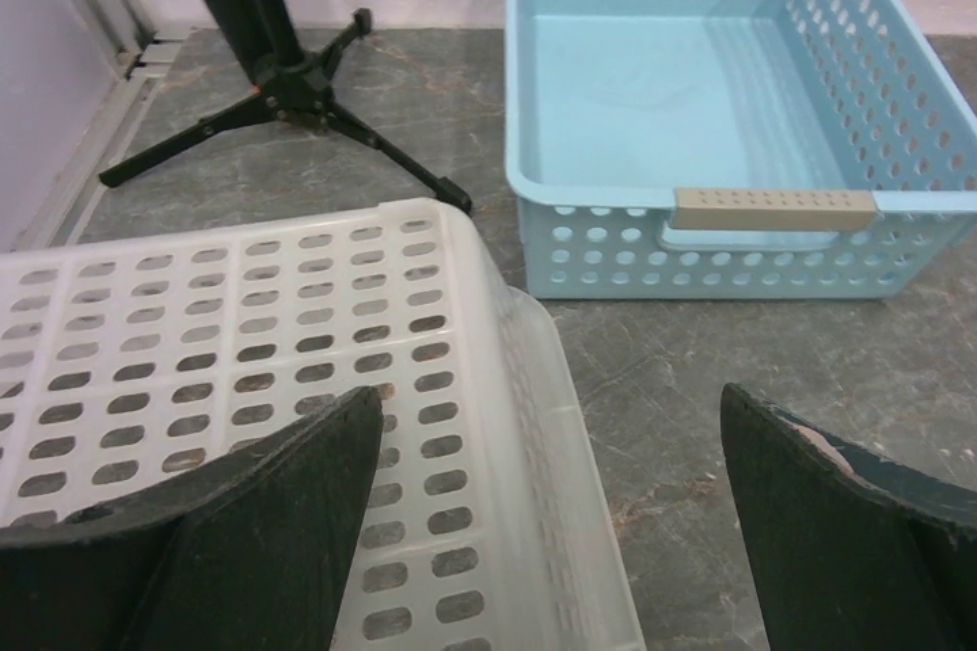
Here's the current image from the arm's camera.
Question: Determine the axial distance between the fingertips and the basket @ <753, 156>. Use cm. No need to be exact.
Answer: 23 cm

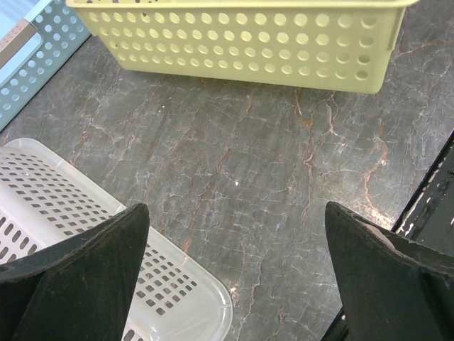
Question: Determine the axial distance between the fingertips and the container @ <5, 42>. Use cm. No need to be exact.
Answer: 23 cm

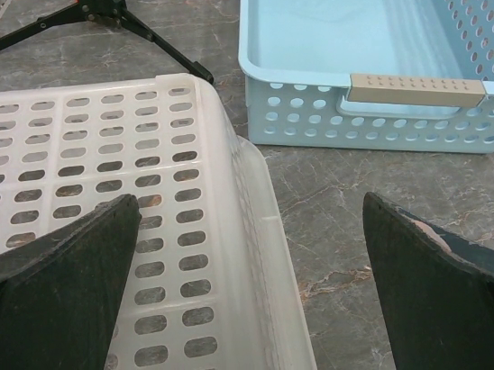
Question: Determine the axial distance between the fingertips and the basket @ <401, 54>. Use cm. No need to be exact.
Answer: 22 cm

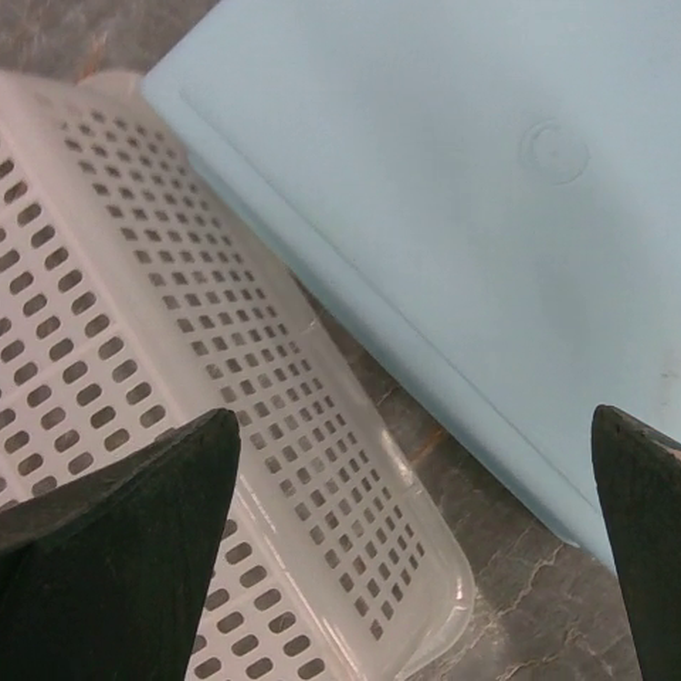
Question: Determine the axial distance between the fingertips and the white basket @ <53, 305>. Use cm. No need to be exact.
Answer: 7 cm

